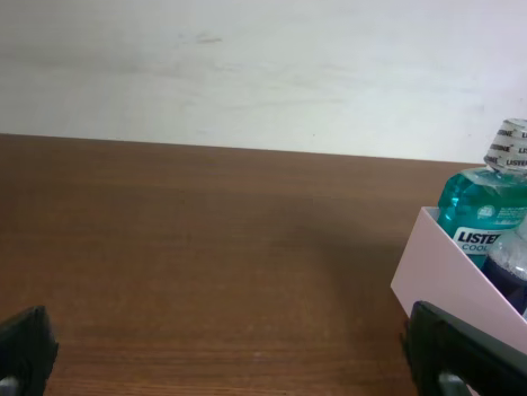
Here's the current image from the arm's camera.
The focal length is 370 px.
Prompt: What left-right shift would put the TCP in line with the container at (457,280)? Answer in millimetres.
Response: 171 to the right

Prompt: Along the approach direction, how far must the gripper still advance to reach the container at (457,280)? Answer in millimetres. Digits only.
Response: 148

